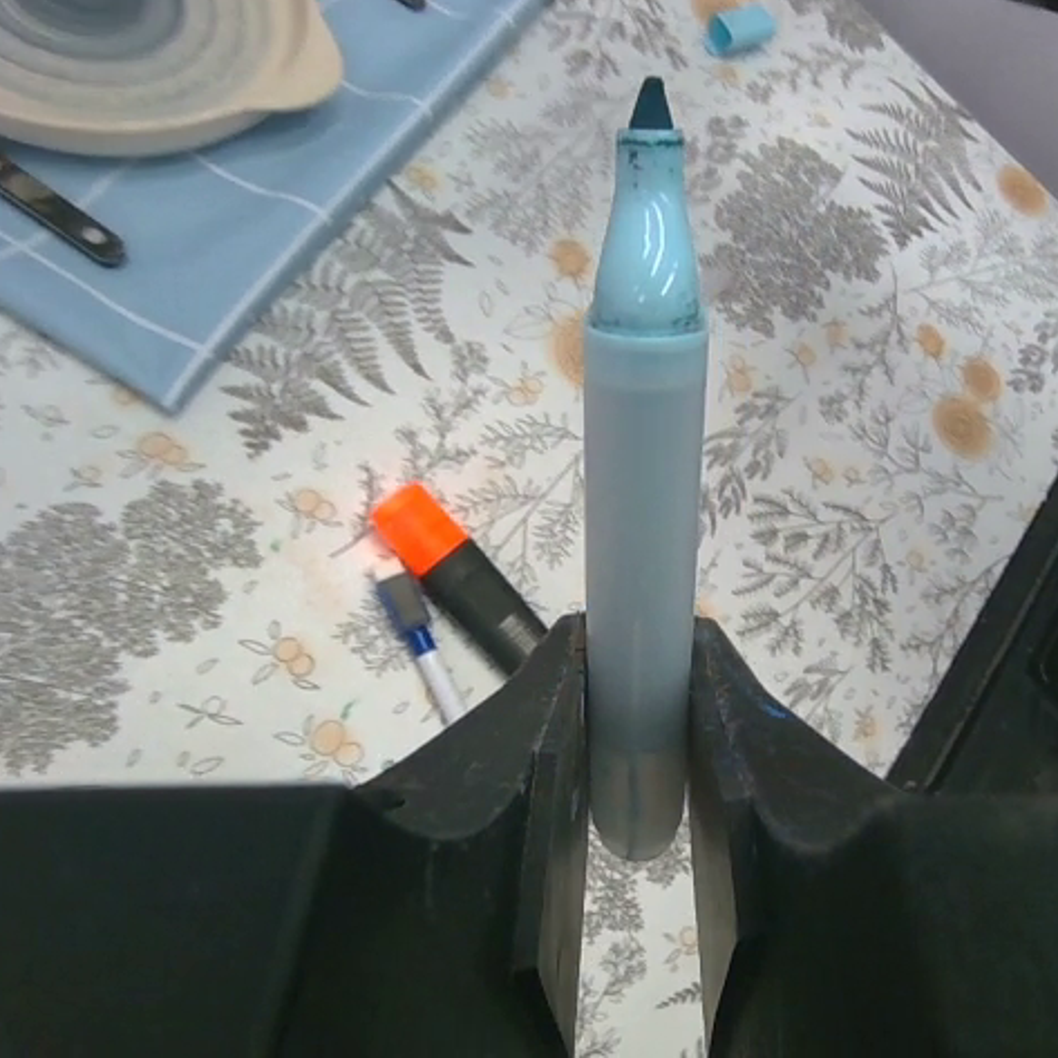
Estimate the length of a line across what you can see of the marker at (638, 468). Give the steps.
Actual size ≈ 1.4 cm
Opposite edges: (587, 468), (701, 468)
Apparent size = 701 - 587 = 114 px
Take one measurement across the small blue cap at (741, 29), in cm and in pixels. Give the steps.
Actual size ≈ 4.4 cm
Opposite edges: (707, 41), (773, 19)
Apparent size = sqrt((773 - 707)^2 + (41 - 19)^2) = 70 px
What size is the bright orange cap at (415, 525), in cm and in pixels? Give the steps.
Actual size ≈ 3.3 cm
Opposite edges: (390, 494), (442, 558)
Apparent size = sqrt((442 - 390)^2 + (558 - 494)^2) = 82 px
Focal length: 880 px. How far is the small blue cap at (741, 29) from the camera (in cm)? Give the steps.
Distance = focal length * actual size / apparent size = 880 * 4.4 / 70 = 55.3 cm
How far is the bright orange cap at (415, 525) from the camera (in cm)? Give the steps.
Distance = focal length * actual size / apparent size = 880 * 3.3 / 82 = 35.4 cm
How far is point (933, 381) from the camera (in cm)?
50.5
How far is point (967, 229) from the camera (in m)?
0.56
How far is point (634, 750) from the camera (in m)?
0.12
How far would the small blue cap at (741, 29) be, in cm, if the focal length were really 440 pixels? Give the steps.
Distance = focal length * actual size / apparent size = 440 * 4.4 / 70 = 27.7 cm
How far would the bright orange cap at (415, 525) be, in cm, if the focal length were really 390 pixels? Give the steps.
Distance = focal length * actual size / apparent size = 390 * 3.3 / 82 = 15.7 cm
